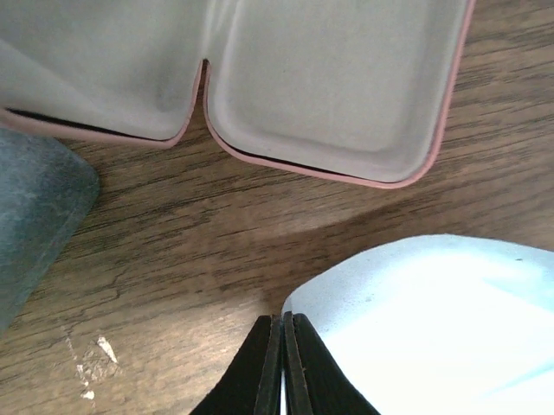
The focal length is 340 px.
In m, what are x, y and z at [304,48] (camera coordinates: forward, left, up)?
(0.106, -0.007, 0.051)

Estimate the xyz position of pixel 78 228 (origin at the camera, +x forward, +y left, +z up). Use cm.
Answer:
(10.7, 6.4, -0.6)

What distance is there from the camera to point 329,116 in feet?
0.357

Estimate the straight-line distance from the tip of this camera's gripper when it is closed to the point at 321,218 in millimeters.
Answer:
41

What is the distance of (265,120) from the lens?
0.107 m

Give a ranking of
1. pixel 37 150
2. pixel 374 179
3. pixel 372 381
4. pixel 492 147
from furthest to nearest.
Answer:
pixel 372 381
pixel 492 147
pixel 374 179
pixel 37 150

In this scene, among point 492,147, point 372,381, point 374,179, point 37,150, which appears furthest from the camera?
point 372,381

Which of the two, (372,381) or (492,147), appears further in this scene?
(372,381)

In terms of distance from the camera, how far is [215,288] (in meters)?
0.115

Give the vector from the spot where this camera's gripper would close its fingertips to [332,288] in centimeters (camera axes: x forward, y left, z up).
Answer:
(2.8, -1.8, 0.6)

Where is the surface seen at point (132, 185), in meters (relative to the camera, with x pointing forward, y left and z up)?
(0.107, 0.047, 0.008)

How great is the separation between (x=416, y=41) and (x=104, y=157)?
10.7 cm

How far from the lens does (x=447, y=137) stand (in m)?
0.117

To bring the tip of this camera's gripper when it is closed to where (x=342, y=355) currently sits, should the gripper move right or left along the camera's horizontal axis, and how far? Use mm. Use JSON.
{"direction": "right", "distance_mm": 24}

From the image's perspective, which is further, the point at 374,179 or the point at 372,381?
the point at 372,381

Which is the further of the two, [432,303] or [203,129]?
[432,303]

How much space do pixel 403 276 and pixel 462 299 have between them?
29 mm

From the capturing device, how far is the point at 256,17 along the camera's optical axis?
103 millimetres

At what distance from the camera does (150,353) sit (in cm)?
11.6

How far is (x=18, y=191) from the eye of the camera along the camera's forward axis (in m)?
0.071

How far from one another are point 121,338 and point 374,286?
0.091 meters

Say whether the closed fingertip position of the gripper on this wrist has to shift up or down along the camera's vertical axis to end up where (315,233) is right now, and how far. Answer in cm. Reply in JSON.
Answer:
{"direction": "up", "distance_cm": 2.7}

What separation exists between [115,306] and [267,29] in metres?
0.102

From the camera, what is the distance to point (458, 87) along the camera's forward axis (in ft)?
0.378

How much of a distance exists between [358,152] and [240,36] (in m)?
0.052

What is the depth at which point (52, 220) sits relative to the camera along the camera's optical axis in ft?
0.264

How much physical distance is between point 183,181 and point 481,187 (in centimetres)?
10.5
